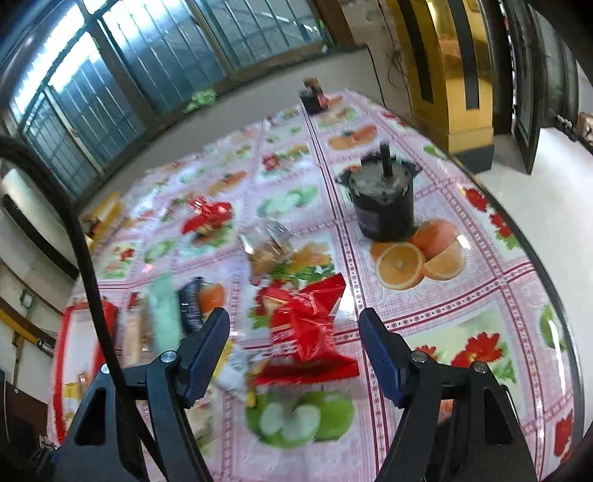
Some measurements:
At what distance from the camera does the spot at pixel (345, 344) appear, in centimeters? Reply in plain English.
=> The spot at pixel (345, 344) appears at a camera distance of 15.7 centimeters.
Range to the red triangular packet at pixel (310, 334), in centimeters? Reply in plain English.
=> The distance between the lens and the red triangular packet at pixel (310, 334) is 12.8 centimeters.
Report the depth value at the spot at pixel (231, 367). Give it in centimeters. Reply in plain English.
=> The z-distance from the camera to the spot at pixel (231, 367) is 16.3 centimeters.
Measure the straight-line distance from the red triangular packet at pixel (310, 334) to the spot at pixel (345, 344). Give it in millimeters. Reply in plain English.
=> Straight-line distance, the red triangular packet at pixel (310, 334) to the spot at pixel (345, 344): 46 millimeters.
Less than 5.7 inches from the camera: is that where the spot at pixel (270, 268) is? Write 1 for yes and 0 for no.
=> 0
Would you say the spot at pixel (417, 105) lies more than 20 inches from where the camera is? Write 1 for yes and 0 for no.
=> 1
